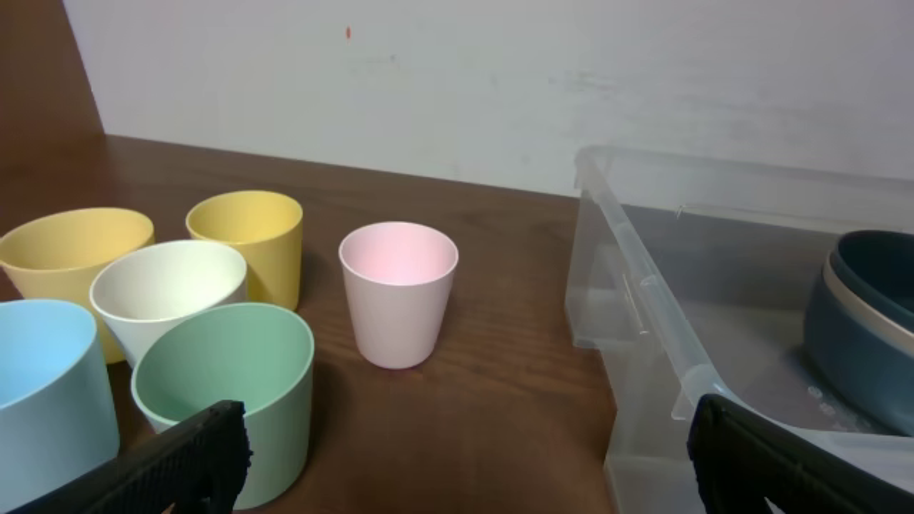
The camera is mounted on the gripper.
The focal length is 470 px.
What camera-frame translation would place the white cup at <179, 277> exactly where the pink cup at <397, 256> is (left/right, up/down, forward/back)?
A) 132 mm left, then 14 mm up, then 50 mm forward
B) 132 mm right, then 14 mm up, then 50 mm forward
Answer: B
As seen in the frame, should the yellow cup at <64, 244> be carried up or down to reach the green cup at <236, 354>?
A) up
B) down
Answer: B
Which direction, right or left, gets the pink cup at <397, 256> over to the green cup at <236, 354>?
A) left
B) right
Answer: A
